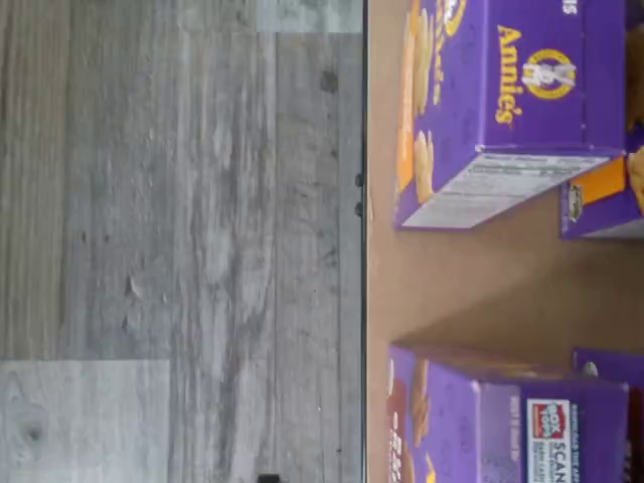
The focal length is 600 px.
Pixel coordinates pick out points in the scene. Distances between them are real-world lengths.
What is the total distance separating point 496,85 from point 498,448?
110 millimetres

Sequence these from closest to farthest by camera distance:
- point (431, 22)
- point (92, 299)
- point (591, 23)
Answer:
point (591, 23), point (431, 22), point (92, 299)

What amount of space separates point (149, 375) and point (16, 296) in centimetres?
11.3

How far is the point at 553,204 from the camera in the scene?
0.389 meters

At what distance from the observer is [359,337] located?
0.451 meters

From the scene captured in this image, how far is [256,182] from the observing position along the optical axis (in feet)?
1.500

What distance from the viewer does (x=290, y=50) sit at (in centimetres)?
46.7

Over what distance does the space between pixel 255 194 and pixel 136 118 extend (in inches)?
4.17

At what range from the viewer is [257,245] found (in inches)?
17.85

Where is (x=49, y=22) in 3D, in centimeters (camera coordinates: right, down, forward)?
(-21.3, -17.4, 46.3)

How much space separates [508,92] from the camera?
0.625ft

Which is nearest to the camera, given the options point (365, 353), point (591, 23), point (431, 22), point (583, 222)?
point (591, 23)

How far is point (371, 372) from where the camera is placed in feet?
1.252

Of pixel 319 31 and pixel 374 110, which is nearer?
pixel 374 110

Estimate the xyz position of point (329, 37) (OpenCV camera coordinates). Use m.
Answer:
(-0.001, -0.165, 0.469)

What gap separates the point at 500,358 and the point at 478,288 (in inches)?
4.77

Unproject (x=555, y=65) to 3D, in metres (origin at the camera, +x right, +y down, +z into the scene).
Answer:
(0.070, -0.058, 0.191)

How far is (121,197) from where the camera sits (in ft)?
1.485

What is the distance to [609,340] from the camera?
1.253 feet

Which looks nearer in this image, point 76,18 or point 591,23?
point 591,23

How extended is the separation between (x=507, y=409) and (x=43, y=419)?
371 mm

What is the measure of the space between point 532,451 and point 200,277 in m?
0.315

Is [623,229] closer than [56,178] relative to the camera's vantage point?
Yes
